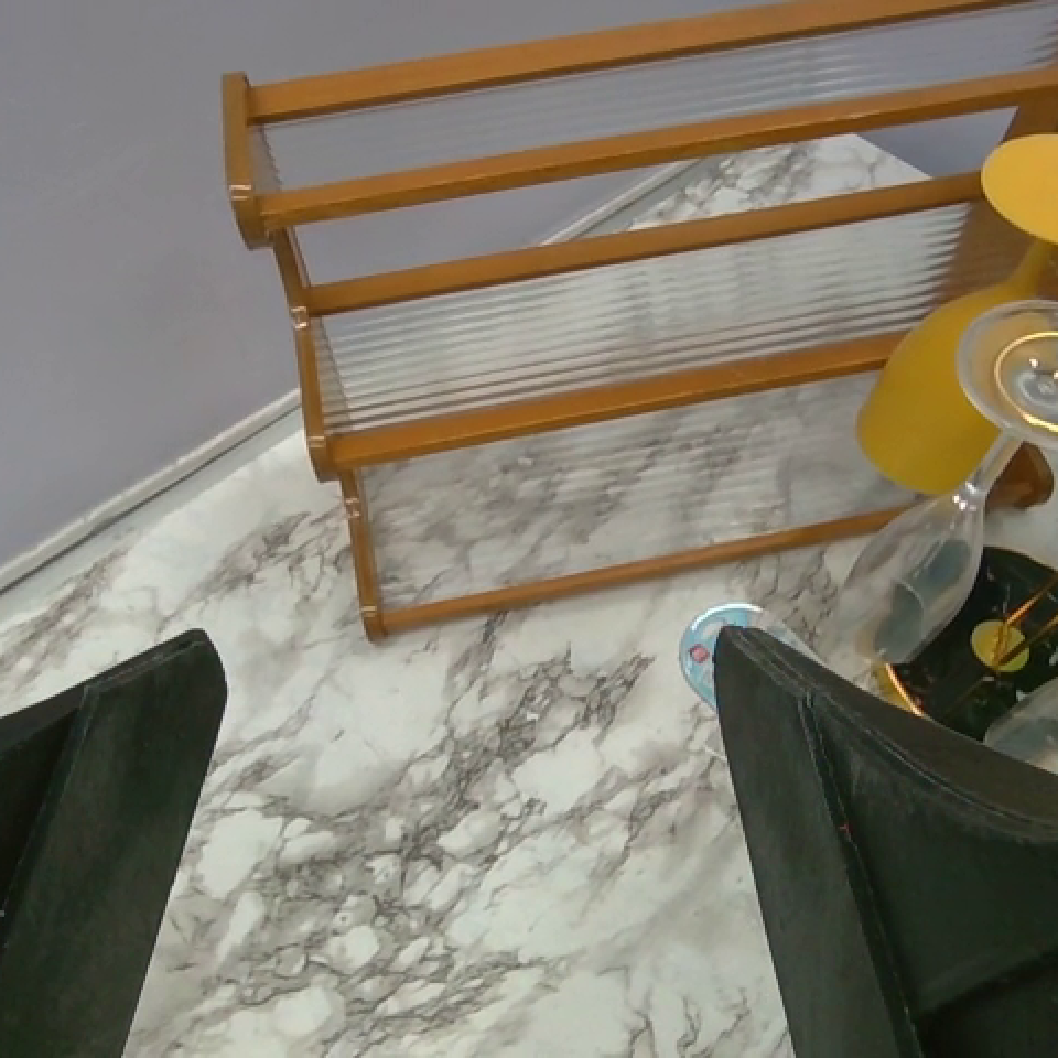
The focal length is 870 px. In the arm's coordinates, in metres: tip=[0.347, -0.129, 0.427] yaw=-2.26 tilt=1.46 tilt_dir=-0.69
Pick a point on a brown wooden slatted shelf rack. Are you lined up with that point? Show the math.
Brown wooden slatted shelf rack: pixel (571, 347)
Where the gripper would land if lowered straight down: (532, 968)
Error right in the image ~ 0.038 m
Error up in the image ~ 0.332 m
Image right, in the arm's axes = (cos(yaw), sin(yaw)) = (cos(-2.26), sin(-2.26)) = (-0.636, -0.772)
Image up, in the arm's axes = (-sin(yaw), cos(yaw)) = (0.772, -0.636)
Move = error right * image right + error up * image up = 0.038 * (-0.636, -0.772) + 0.332 * (0.772, -0.636) = (0.232, -0.240) m
New position = tip + move = (0.347, -0.129) + (0.232, -0.240) = (0.579, -0.369) m
Length of the move = sqrt(0.232**2 + (-0.240)**2) = 0.334 m
Lined up (within 0.02 m)? 0.334 >= 0.02, so no
